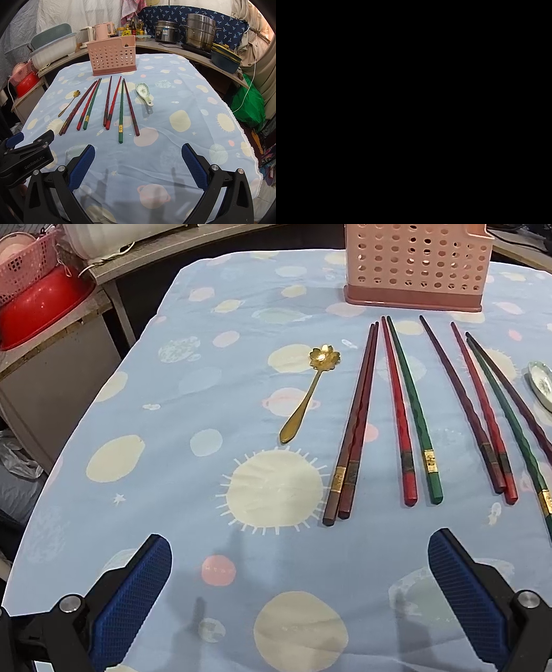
Measure the gold flower-bowled spoon located at (305, 399) to the pink perforated holder located at (415, 246), straight line. [m] Answer in JSON.

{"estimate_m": 0.229}

Estimate the real-world distance between pixel (551, 402) and the blue planet-print tablecloth located at (244, 362). [m] Answer in JSON.

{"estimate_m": 0.296}

Looking at this photo, is the gold flower-bowled spoon located at (305, 399) or the blue planet-print tablecloth located at (244, 362) farther from where the picture was taken? Answer in JSON.

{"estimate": "blue planet-print tablecloth"}

How far from the camera would you say the pink perforated holder located at (415, 246) is (m)? Answer in JSON.

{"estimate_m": 0.286}

